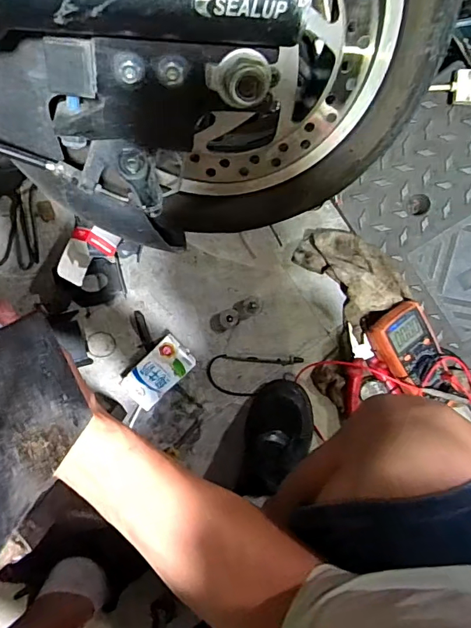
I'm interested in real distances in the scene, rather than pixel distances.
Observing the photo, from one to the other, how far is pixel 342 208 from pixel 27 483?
632mm

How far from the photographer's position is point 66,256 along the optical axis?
690 mm

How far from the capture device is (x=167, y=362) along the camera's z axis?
71.8 cm

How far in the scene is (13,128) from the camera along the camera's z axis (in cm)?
22.4

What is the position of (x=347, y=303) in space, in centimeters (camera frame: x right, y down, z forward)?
(18.5, -1.8, 76.5)

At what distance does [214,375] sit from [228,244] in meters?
0.216

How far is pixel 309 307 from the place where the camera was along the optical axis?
0.774 metres

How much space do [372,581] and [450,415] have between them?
0.142 meters

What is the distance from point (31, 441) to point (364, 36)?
276 mm

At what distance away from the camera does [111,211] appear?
0.869ft

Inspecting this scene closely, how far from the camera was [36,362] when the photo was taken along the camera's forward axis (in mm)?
297

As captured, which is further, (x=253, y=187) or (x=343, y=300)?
(x=343, y=300)

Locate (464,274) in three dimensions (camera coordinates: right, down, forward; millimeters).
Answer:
(371, -65, 751)

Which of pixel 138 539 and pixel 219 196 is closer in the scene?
pixel 219 196

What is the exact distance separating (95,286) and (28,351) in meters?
0.457

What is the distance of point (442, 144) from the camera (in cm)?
70.5

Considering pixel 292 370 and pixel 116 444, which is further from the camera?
pixel 292 370

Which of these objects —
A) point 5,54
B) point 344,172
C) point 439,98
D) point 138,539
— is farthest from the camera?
point 439,98

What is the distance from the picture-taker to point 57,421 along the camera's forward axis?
297 millimetres

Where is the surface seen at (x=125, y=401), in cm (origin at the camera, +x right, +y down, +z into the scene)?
(-18.0, 14.4, 75.8)

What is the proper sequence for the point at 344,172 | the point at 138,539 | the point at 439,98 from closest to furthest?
the point at 344,172 → the point at 138,539 → the point at 439,98

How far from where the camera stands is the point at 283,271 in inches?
29.81

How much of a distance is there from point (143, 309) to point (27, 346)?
1.498ft
